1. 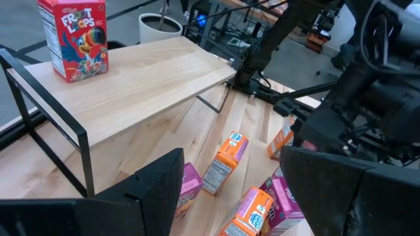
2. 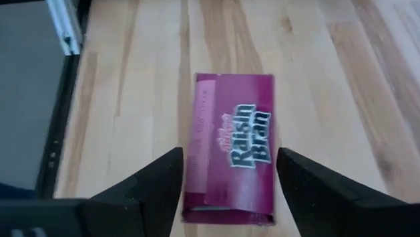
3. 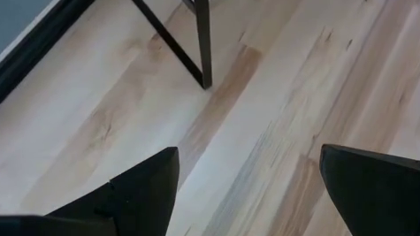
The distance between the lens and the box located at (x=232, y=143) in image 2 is 9.1 cm.
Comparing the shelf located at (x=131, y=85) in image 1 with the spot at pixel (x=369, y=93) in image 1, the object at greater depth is the shelf located at (x=131, y=85) in image 1.
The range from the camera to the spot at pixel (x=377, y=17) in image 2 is 27.4 cm.
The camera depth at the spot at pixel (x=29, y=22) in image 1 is 194.8 cm.
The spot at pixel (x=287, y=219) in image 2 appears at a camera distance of 19.1 cm.
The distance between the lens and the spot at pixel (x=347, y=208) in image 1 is 6.1 cm.
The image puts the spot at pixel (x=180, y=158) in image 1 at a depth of 9.8 cm.
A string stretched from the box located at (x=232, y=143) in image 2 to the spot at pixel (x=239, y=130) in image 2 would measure 0.7 cm.
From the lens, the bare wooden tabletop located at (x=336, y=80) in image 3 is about 34.0 cm away.
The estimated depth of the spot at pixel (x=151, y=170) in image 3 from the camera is 8.4 cm.
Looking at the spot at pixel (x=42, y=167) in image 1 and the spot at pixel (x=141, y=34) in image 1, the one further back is the spot at pixel (x=141, y=34) in image 1.
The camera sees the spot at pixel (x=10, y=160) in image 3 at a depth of 31.7 cm.
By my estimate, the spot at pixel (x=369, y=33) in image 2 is 26.6 cm from the camera.
